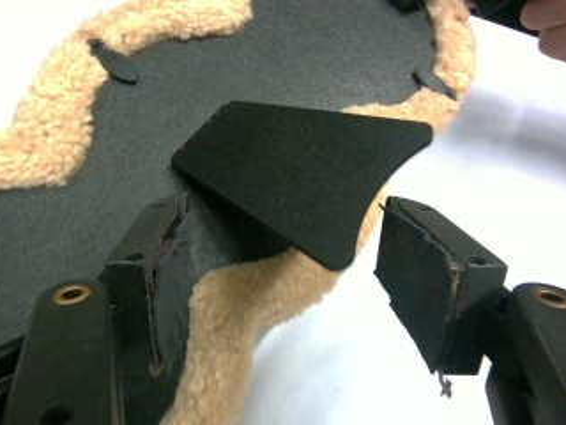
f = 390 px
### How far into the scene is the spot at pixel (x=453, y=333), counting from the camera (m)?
Looks like 0.077 metres.

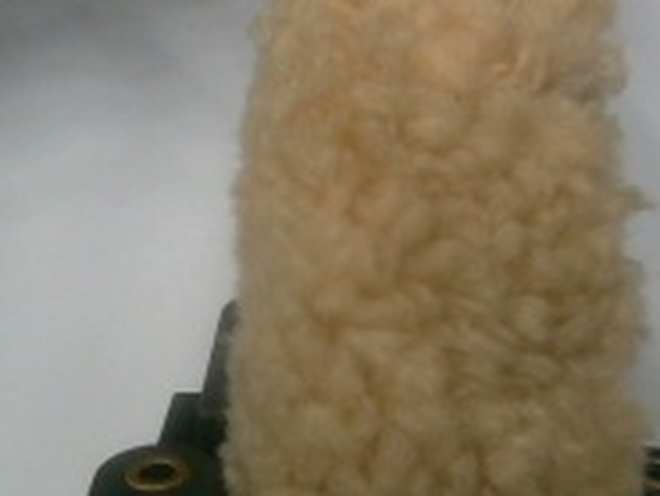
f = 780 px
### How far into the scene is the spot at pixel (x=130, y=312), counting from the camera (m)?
Looks like 0.212 metres.

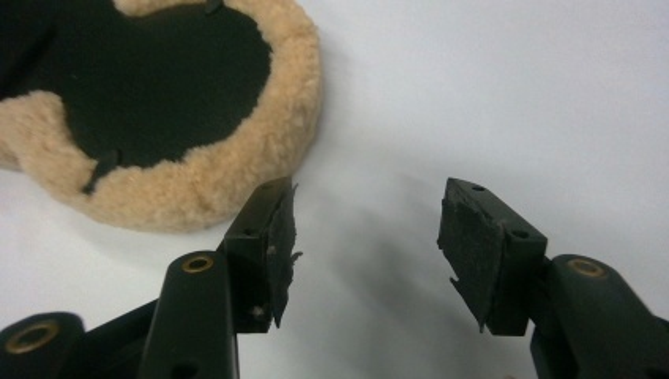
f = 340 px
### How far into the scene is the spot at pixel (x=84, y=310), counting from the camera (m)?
Looks like 0.134 metres.

